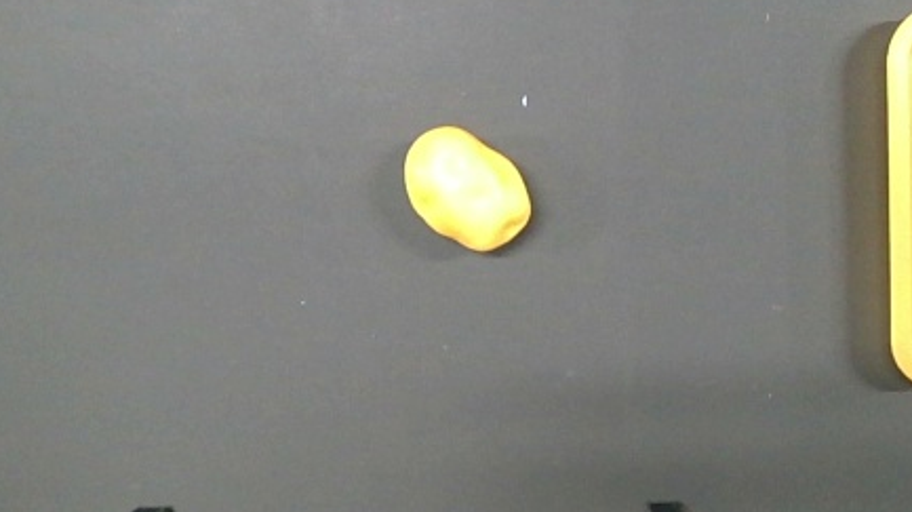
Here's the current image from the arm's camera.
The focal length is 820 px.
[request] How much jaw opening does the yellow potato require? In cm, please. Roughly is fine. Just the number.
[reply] 6
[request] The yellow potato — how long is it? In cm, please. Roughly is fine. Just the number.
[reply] 9
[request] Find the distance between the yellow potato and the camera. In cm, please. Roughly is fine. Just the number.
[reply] 54
